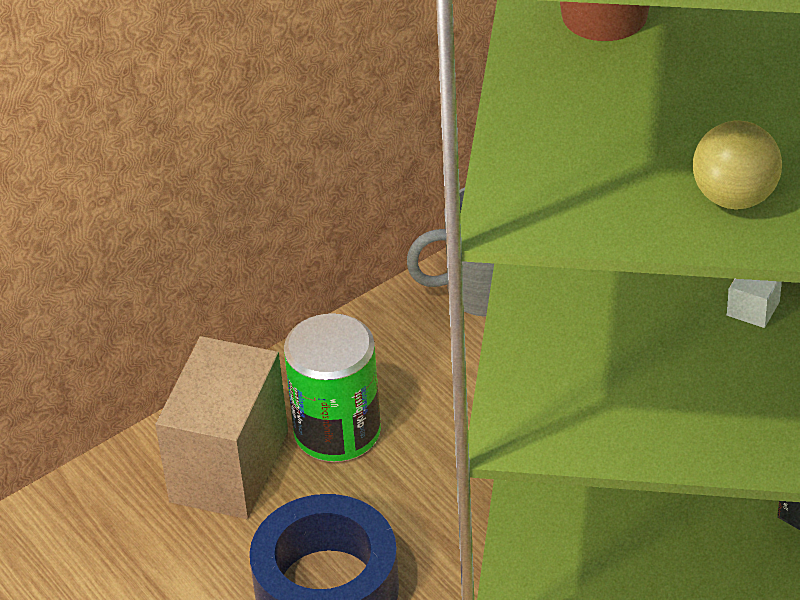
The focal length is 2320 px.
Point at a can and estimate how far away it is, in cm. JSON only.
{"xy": [333, 387], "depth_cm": 187.6}
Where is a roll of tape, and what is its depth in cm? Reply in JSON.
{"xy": [319, 533], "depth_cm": 186.5}
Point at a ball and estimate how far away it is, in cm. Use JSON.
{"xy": [737, 164], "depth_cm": 146.4}
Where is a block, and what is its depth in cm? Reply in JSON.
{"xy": [753, 300], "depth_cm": 170.9}
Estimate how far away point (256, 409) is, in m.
1.873
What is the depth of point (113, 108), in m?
1.999
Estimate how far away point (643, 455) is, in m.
1.643
